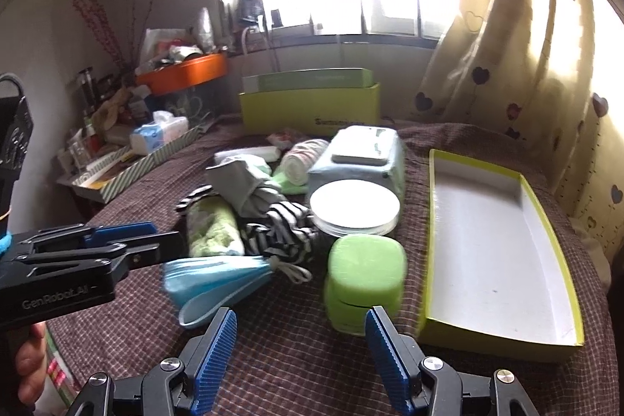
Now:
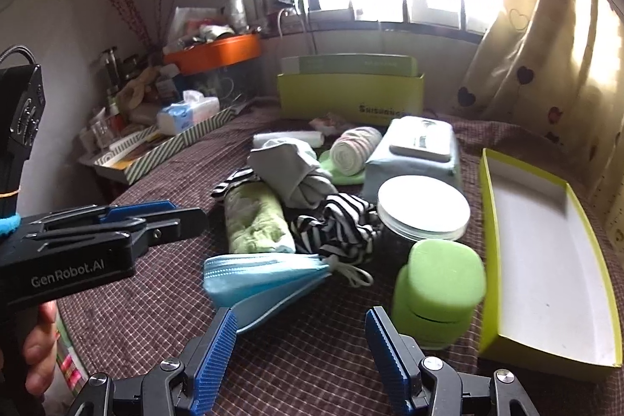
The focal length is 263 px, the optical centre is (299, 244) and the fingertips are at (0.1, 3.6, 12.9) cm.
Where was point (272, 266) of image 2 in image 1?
[219, 267]
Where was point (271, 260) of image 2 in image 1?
[219, 262]
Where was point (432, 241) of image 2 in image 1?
[355, 236]
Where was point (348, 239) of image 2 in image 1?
[287, 241]
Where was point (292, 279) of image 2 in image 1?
[236, 278]
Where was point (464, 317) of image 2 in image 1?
[389, 303]
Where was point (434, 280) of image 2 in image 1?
[354, 270]
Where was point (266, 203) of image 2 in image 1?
[220, 214]
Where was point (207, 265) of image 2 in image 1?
[166, 268]
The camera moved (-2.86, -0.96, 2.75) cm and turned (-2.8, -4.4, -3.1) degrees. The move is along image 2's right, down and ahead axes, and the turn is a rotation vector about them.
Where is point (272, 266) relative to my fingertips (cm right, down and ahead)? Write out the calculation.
Same point in image 1: (219, 267)
Lens distortion: too large to triangulate
Estimated depth ≈ 17.4 cm
Right of the camera = (x − centre x) × depth / focal length = (272 − 299) × 17.4 / 263 = -1.8 cm
Down from the camera = (y − centre y) × depth / focal length = (266 − 244) × 17.4 / 263 = 1.5 cm
Offset = (right, down, depth) − fingertips = (-1.8, 1.5, 17.4) − (0.1, 3.6, 12.9) = (-1.9, -2.1, 4.5) cm
Would closing now pinch that exact spot? no
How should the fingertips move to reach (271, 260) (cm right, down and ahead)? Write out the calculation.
Same point in image 1: (219, 262)
Lens distortion: too large to triangulate
Estimated depth ≈ 17.6 cm
Right of the camera = (x − centre x) × depth / focal length = (271 − 299) × 17.6 / 263 = -1.9 cm
Down from the camera = (y − centre y) × depth / focal length = (260 − 244) × 17.6 / 263 = 1.1 cm
Offset = (right, down, depth) − fingertips = (-1.9, 1.1, 17.6) − (0.1, 3.6, 12.9) = (-2.0, -2.5, 4.7) cm
Would closing now pinch that exact spot? no
